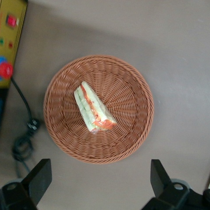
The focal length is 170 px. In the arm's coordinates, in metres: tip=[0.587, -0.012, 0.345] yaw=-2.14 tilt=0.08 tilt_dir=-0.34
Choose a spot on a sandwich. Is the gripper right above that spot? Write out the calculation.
Sandwich: at (94, 108)
Where the gripper would land: (111, 119)
Gap right in the picture: about -0.038 m
Gap up in the picture: about 0.028 m
Picture right, in the arm's axes = (cos(yaw), sin(yaw)) = (cos(-2.14), sin(-2.14)) = (-0.539, -0.842)
Picture up, in the arm's axes = (-sin(yaw), cos(yaw)) = (0.842, -0.539)
Move = gap right * picture right + gap up * picture up = -0.038 * (-0.539, -0.842) + 0.028 * (0.842, -0.539) = (0.044, 0.017) m
New position = tip + move = (0.587, -0.012) + (0.044, 0.017) = (0.631, 0.005) m
Length of the move = sqrt(0.044^2 + 0.017^2) = 0.047 m
Lined up (within 0.02 m)? 0.047 >= 0.02, so no
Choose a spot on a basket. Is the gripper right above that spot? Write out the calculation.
Basket: at (139, 127)
Where the gripper would land: (111, 119)
Gap right in the picture: about 0.077 m
Gap up in the picture: about -0.031 m
Picture right, in the arm's axes = (cos(yaw), sin(yaw)) = (cos(-2.14), sin(-2.14)) = (-0.539, -0.842)
Picture up, in the arm's axes = (-sin(yaw), cos(yaw)) = (0.842, -0.539)
Move = gap right * picture right + gap up * picture up = 0.077 * (-0.539, -0.842) + (-0.031) * (0.842, -0.539) = (-0.068, -0.048) m
New position = tip + move = (0.587, -0.012) + (-0.068, -0.048) = (0.519, -0.060) m
Length of the move = sqrt((-0.068)^2 + (-0.048)^2) = 0.083 m
Lined up (within 0.02 m)? 0.083 >= 0.02, so no
